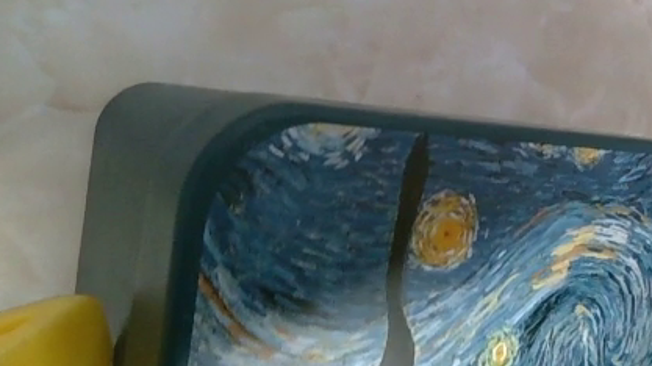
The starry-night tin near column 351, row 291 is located 16 mm from the end effector's fingertips.
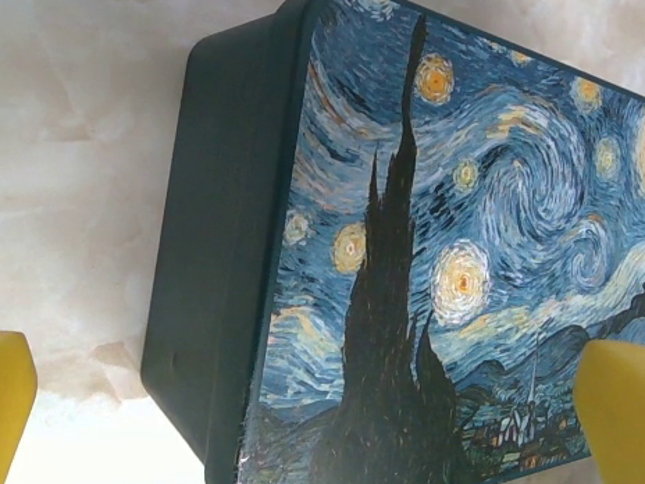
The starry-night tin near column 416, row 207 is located 56 mm from the end effector's fingertips.
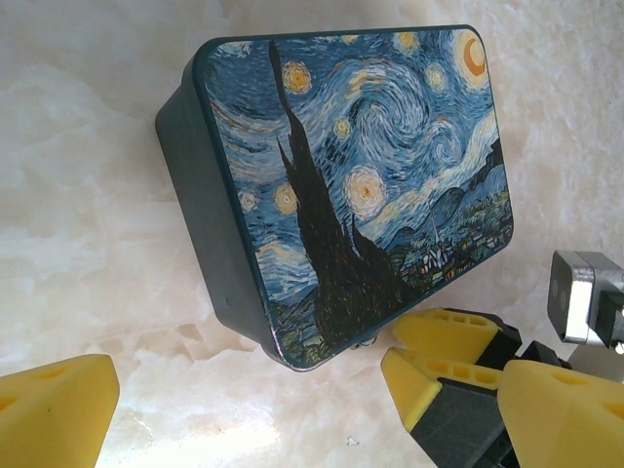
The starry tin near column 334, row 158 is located 94 mm from the end effector's fingertips.
